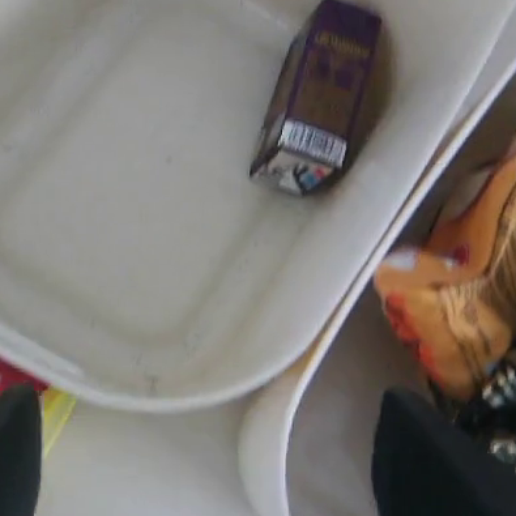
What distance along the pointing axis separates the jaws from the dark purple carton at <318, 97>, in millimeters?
203mm.
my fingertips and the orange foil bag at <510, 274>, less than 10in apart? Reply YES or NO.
YES.
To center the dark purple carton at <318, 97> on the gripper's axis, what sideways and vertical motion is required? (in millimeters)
48mm right, then 37mm up.
